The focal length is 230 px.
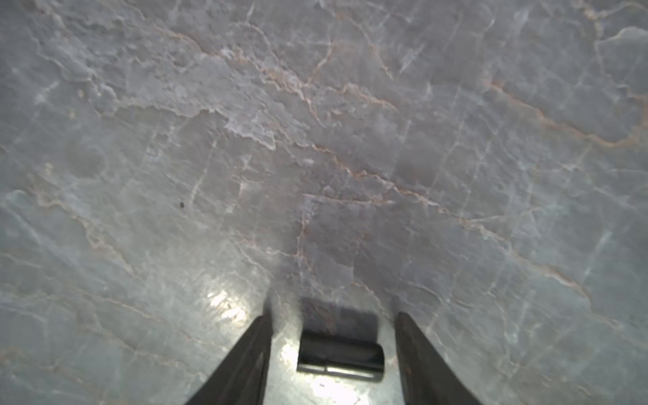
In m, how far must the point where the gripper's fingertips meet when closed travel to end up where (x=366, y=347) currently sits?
0.019

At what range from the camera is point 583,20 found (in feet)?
0.282

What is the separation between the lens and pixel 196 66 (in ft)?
0.279

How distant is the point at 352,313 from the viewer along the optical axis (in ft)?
0.324

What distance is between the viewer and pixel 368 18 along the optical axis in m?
0.084

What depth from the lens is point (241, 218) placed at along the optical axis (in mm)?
93

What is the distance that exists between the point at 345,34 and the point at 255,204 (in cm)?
6.9

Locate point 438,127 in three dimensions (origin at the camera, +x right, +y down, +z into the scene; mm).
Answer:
(43, -26, 90)

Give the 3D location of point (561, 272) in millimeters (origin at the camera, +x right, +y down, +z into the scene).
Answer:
(101, 30, 98)

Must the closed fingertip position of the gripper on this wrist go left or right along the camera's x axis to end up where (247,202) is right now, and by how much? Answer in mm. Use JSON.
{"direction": "left", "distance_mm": 32}

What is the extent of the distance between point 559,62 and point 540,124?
22 mm

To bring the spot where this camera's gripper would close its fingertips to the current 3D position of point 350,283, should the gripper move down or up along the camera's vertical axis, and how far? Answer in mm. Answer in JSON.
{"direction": "up", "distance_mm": 17}

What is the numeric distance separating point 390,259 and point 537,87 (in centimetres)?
8.5

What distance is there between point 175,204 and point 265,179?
0.037 m

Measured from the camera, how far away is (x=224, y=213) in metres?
0.092

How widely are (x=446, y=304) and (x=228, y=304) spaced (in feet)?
0.307

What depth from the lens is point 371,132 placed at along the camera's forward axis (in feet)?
0.293

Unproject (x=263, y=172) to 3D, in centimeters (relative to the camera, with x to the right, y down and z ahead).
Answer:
(-2.6, -1.0, 9.0)

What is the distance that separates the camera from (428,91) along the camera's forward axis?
88 mm

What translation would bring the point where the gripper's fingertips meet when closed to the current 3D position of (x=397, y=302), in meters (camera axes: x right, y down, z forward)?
(0.030, -0.009, 0.005)

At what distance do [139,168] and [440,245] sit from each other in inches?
4.92

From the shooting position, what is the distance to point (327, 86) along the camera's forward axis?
8.7cm
